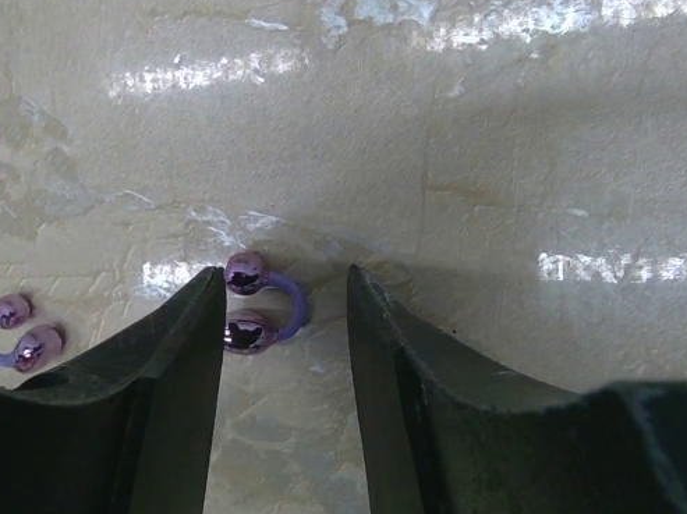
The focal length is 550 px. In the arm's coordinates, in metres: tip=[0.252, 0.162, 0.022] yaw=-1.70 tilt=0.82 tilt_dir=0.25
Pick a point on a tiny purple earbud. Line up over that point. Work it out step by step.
Tiny purple earbud: pixel (42, 343)
Going straight down, the gripper lands at: (301, 268)
Error right in the picture ≈ -0.092 m
Error up in the picture ≈ -0.032 m
Picture right, in the arm's axes = (cos(yaw), sin(yaw)) = (cos(-1.70), sin(-1.70)) = (-0.129, -0.992)
Picture up, in the arm's axes = (-sin(yaw), cos(yaw)) = (0.992, -0.129)
Move = error right × picture right + error up × picture up = -0.092 × (-0.129, -0.992) + (-0.032) × (0.992, -0.129) = (-0.020, 0.095) m
New position = tip + move = (0.252, 0.162) + (-0.020, 0.095) = (0.232, 0.257) m
Distance to move = √((-0.020)² + 0.095²) = 0.097 m
Already lined up (within 0.02 m)? 0.097 ≥ 0.02, so no
